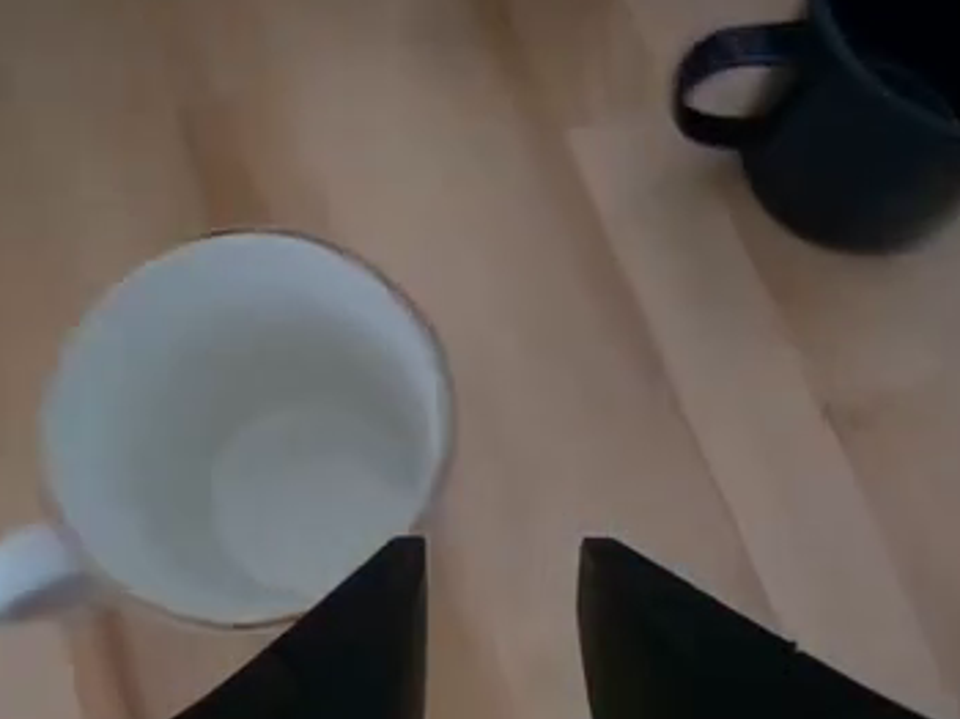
### In the wrist camera image, does the handle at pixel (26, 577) need to be moved right or left to be at the white mug?
right

### Does the white mug exceed the width that fits between gripper fingers opened to 4 centimeters? (yes/no)
yes

### In screen terms, is the handle up or down from the white mug?
down

